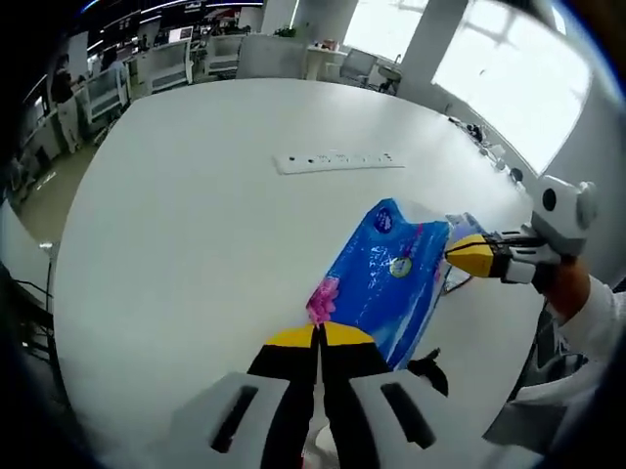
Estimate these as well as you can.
Query: Tell me: the white power strip near (337, 160) or the blue tissue pack near (386, 278), which is nearer the camera?
Result: the blue tissue pack
Query: Depth of the white table near (196, 215) from the viewer, in centimeters?
Result: Somewhere near 24.1 cm.
Query: How much is the distance from the white table near (196, 215) to the blue tissue pack near (386, 278), in centimeters?
Result: 24.3 cm or so.
Query: I'd like the distance from the camera to the spot at pixel (352, 301). Give it in centimeters.
Result: About 13.2 cm.
